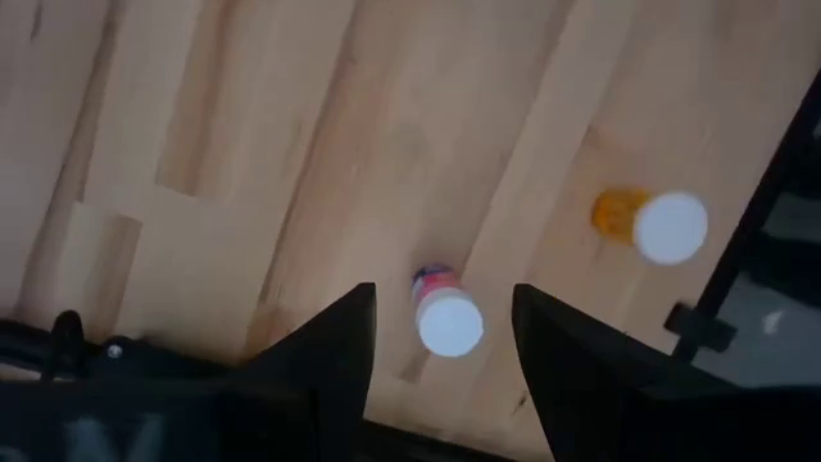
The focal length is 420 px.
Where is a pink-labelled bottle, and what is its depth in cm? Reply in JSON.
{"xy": [449, 315], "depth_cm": 24.3}
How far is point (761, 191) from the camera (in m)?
0.326
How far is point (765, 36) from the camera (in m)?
0.301
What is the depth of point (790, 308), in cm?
34.9
